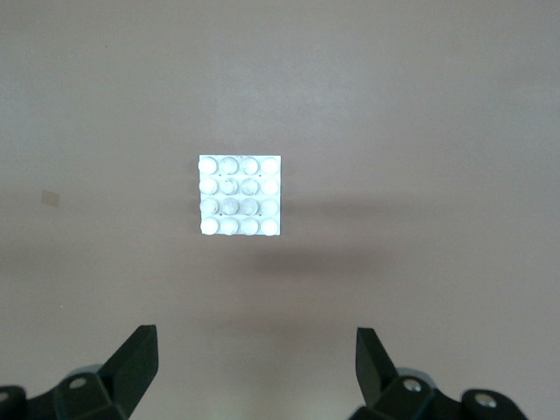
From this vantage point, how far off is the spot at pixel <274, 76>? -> about 50.8 centimetres
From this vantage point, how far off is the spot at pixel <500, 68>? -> about 49.3 centimetres
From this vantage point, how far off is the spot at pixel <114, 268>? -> about 57.4 centimetres
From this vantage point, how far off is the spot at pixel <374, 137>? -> about 51.9 centimetres
